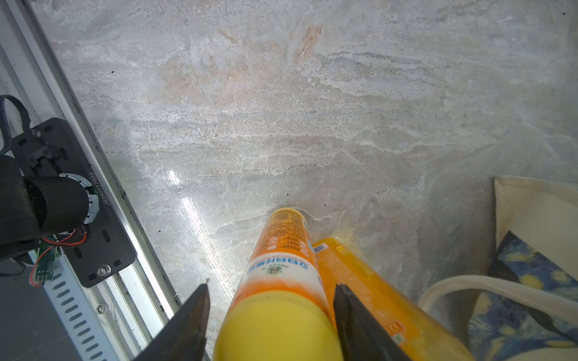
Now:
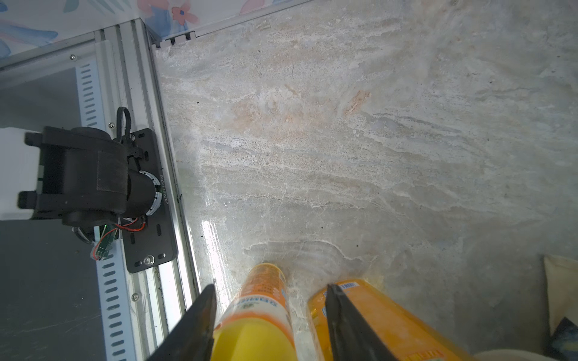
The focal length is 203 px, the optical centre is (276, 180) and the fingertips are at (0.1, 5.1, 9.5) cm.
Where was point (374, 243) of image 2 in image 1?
[341, 199]
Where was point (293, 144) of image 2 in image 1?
[242, 106]
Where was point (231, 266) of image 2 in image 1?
[199, 254]
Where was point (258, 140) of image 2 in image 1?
[200, 109]
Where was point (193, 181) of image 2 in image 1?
[133, 173]
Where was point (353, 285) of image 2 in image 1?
[322, 248]
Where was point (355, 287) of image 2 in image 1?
[324, 250]
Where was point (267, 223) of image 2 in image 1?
[229, 202]
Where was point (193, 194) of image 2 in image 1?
[137, 187]
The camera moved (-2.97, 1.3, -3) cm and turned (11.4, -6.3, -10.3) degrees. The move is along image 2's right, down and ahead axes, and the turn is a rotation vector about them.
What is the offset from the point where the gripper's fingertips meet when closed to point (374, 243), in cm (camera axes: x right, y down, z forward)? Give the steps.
Match in image 1: (341, 199)
Lens distortion: small, but non-square pixels can throw off triangulation
Depth ~ 28.9 cm
Right of the camera ~ 14.0 cm
Down from the camera ~ 8.4 cm
Offset = (right, down, depth) - fingertips = (14.0, 8.4, 28.9) - (0.1, 5.1, 9.5) = (13.9, 3.3, 19.4) cm
If I closed now, would that point be between the fingertips? no
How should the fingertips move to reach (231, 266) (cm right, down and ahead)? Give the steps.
Match in image 1: (199, 254)
Lens distortion: small
Corrected for the turn = (199, 254) rotated by (-11.4, 6.3, 10.3) degrees = (202, 285)
Parallax in x = 202 - 231 = -29 px
Pixels from centre = 202 - 276 = -74 px
Depth = (focal length * move right - pixels from centre * move ahead) / parallax = (203 * (-2.97) - (-74) * (-3)) / (-29) = (-602.91 - 222) / (-29) = -824.91 / (-29) = 28.4 cm
Right of the camera ~ -6.2 cm
Down from the camera ~ 11.2 cm
Offset = (right, down, depth) - fingertips = (-6.2, 11.2, 28.4) - (0.1, 5.1, 9.5) = (-6.3, 6.1, 18.9) cm
If I closed now, would that point be between the fingertips? no
